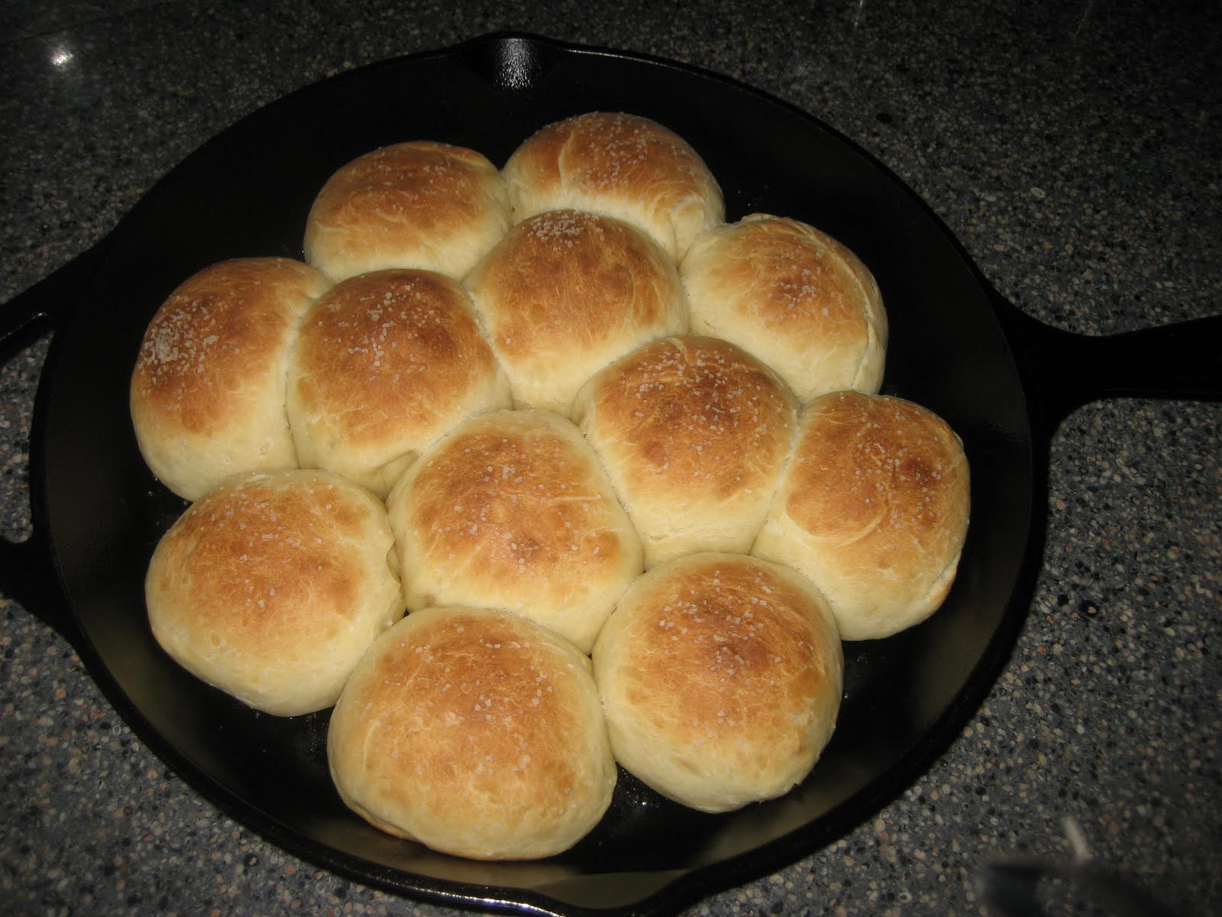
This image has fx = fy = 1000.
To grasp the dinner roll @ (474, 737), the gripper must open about 3.2 inches.
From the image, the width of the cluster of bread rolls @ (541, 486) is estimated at 10.2 inches.
